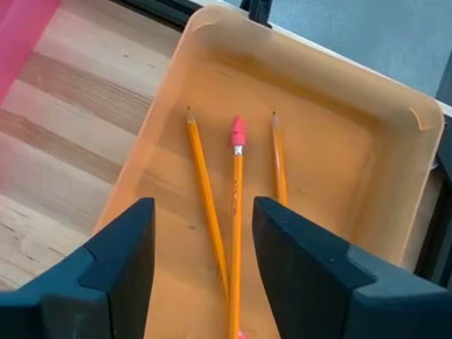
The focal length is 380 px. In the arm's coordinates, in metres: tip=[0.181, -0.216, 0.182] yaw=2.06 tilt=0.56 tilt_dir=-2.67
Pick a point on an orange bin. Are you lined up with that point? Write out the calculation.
Orange bin: pixel (341, 112)
Spot straight below the gripper: (183, 220)
Gap right in the picture ~ 0.132 m
Gap up in the picture ~ 0.089 m
Picture right, in the arm's axes = (cos(yaw), sin(yaw)) = (cos(2.06), sin(2.06)) = (-0.470, 0.883)
Picture up, in the arm's axes = (-sin(yaw), cos(yaw)) = (-0.883, -0.470)
Move = gap right * picture right + gap up * picture up = 0.132 * (-0.470, 0.883) + 0.089 * (-0.883, -0.470) = (-0.141, 0.075) m
Target = tip + move = (0.181, -0.216) + (-0.141, 0.075) = (0.040, -0.141) m
Distance to move = sqrt((-0.141)**2 + 0.075**2) = 0.160 m
Lined up (within 0.02 m)? 0.160 >= 0.02, so no
